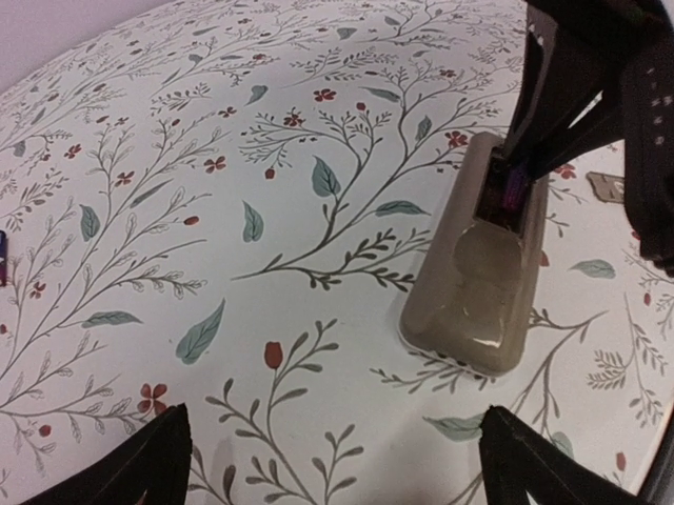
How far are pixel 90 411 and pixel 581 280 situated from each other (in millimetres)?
235

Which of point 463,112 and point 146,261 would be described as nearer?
point 146,261

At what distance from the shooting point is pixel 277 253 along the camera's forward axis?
0.16m

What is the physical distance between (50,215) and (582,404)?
1.017 feet

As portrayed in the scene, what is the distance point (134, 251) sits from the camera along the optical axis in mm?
165

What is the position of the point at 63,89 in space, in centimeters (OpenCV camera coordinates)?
(-29.7, -17.3, 29.0)

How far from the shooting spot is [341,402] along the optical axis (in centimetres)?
12.4

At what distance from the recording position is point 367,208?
0.18m

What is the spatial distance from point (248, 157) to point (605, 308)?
0.684 ft

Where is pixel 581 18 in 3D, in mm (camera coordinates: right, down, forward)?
(74, -69, 75)

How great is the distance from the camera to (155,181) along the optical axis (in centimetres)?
19.4

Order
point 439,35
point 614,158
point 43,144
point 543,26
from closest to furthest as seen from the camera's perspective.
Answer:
1. point 543,26
2. point 614,158
3. point 43,144
4. point 439,35

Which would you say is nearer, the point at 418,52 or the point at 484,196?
the point at 484,196

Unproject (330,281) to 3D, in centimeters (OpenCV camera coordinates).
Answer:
(-0.2, 1.4, 15.4)

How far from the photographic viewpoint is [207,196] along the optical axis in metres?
0.18

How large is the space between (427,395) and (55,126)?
355mm

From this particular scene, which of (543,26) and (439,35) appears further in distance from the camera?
(439,35)

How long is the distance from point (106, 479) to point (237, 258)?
11.6 cm

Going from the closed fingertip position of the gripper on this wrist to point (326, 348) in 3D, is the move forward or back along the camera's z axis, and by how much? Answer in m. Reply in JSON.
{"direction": "forward", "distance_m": 0.043}

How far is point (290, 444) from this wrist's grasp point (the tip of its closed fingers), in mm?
33

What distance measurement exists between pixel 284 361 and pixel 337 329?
2.4cm

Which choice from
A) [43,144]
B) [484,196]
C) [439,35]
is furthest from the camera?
[439,35]

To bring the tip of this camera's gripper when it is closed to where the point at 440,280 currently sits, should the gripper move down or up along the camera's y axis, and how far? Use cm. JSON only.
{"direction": "up", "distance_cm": 4.0}

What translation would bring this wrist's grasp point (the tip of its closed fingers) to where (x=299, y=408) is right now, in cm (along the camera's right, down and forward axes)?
(-1.3, 0.7, 3.0)

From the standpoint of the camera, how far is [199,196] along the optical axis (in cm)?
18.4

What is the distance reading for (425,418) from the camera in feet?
0.39

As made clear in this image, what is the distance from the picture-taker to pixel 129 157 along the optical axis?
0.21m
